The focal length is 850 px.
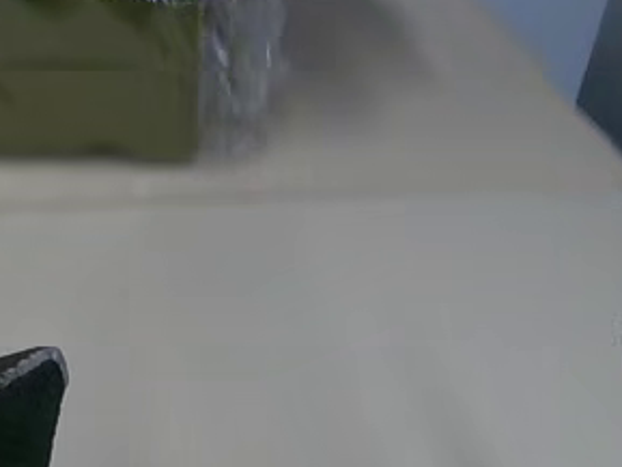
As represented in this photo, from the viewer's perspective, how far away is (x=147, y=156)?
0.294 meters

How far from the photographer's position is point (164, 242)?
0.255 m

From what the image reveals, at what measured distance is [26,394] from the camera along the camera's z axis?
0.280 feet

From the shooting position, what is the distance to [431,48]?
1.288ft

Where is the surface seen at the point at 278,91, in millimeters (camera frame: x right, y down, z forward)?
(-13, -56, 341)

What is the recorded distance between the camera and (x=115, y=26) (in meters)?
0.276

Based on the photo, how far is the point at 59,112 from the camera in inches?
11.33

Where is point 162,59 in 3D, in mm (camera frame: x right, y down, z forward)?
(-49, -57, 282)

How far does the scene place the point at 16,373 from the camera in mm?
83

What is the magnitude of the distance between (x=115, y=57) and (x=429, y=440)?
163mm

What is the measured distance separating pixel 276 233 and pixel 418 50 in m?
0.160

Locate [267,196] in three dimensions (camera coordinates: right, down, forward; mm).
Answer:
(-14, -12, 280)

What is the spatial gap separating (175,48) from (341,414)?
0.141 meters

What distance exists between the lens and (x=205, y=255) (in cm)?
25.1

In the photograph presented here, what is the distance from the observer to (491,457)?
7.69 inches
